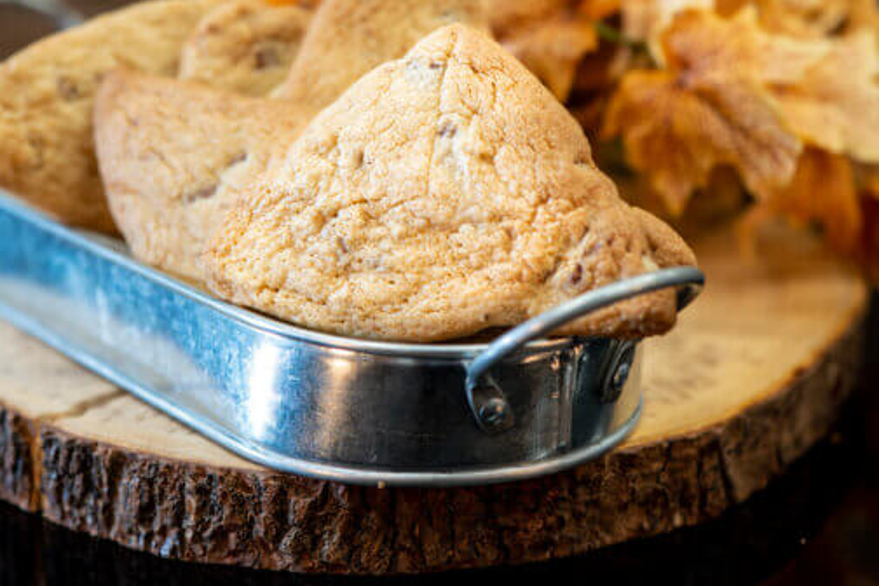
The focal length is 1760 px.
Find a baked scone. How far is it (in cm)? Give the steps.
Position in the image: (440, 210)
Endpoints: (227, 217), (663, 224)
Size in pixels = √((663 - 227)² + (224 - 217)²) = 436 px
Physical size ≈ 10.8 cm
Depth = focal length · physical size / size in pixels = 1760 · 10.8 / 436 = 43.6 cm
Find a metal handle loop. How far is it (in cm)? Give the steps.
Position in the image: (553, 321)
Endpoints: (466, 391), (695, 267)
Size in pixels = √((695 - 466)² + (391 - 267)²) = 260 px
Physical size ≈ 6.0 cm
Depth = focal length · physical size / size in pixels = 1760 · 6.0 / 260 = 40.6 cm
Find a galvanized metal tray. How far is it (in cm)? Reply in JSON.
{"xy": [279, 360], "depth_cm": 43.9}
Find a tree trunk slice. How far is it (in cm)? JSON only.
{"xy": [314, 525], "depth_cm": 45.1}
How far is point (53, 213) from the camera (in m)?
0.514
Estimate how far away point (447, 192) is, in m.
0.432
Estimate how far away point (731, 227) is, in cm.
64.5
